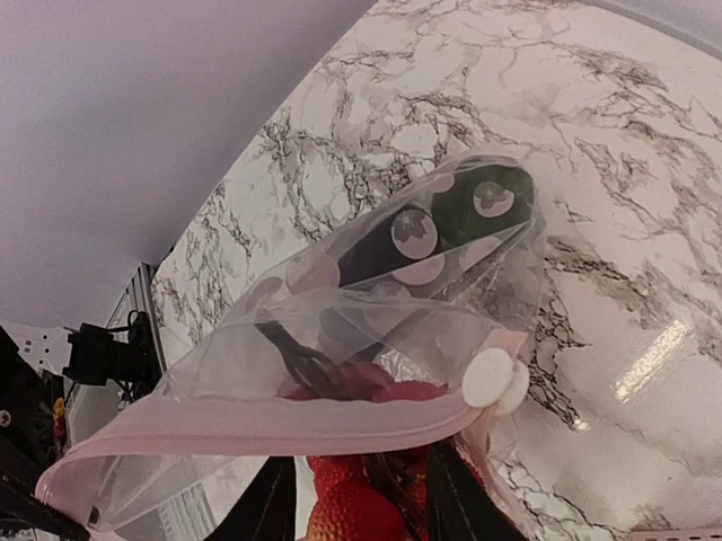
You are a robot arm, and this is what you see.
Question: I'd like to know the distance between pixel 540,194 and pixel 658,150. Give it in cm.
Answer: ~10.6cm

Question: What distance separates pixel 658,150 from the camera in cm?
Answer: ~22.3cm

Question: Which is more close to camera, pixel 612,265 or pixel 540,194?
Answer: Pixel 612,265

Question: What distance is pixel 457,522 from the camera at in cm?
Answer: ~6.3cm

